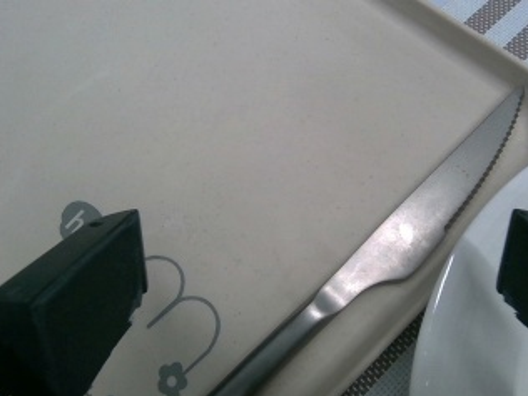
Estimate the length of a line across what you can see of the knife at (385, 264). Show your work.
Physical span ~ 1.8 cm
Edge pixels: (365, 244), (400, 279)
Apparent span = sqrt((400 - 365)**2 + (279 - 244)**2) = 49 px
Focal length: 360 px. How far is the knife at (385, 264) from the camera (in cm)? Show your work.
Depth = focal length * physical span / apparent span = 360 * 1.8 / 49 = 13.2 cm
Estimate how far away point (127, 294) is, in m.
0.082
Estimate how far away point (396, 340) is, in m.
0.132
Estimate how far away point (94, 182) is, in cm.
16.1
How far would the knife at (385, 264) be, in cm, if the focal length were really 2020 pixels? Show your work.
Depth = focal length * physical span / apparent span = 2020 * 1.8 / 49 = 74.2 cm
